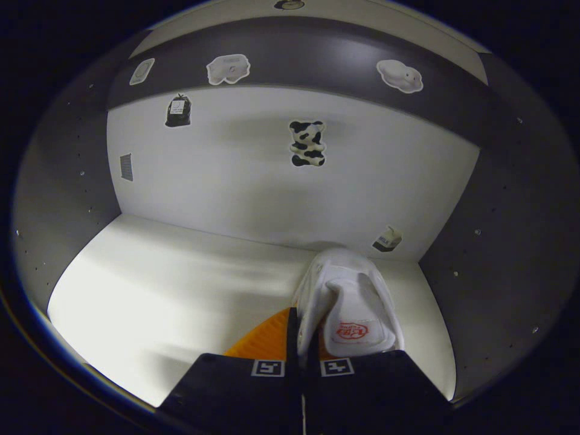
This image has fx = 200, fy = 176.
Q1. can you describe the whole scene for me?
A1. a black gripper with square black and white markers on its jaws reaches into a pale, box-like space with dark grey sides. a white item with a red printed mark sits by the jaws, with something orange next to it. the back wall has several stickers on it, including a black and white panda one.

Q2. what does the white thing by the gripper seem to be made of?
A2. it looks like soft fabric.

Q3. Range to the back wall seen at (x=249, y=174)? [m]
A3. 0.195m.

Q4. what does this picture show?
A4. a fisheye view of a black gripper at a white item with a red mark, inside a pale enclosure decorated with stickers.

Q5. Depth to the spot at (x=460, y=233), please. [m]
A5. 0.165m.

